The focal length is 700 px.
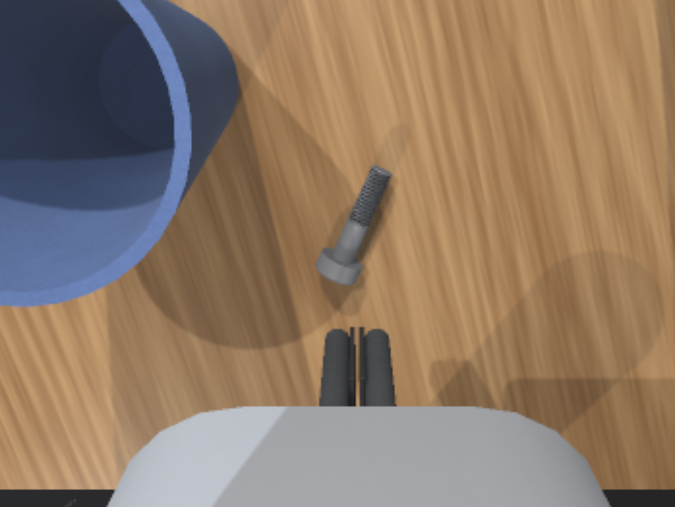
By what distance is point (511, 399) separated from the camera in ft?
0.867

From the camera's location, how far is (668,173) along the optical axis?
237 millimetres

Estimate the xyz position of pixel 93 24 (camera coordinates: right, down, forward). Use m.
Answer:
(-0.072, -0.067, 0.204)

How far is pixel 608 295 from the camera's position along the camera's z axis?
0.822ft

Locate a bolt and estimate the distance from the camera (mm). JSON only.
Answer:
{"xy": [352, 231], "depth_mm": 234}

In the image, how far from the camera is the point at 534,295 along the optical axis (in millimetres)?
251

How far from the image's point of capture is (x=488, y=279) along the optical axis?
0.250m

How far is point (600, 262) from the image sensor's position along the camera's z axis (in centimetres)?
24.7

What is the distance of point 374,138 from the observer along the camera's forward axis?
236mm

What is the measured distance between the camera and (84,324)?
0.260 meters

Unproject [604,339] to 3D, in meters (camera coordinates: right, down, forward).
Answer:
(0.097, 0.031, 0.256)

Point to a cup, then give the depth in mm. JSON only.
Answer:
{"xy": [24, 111], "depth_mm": 188}
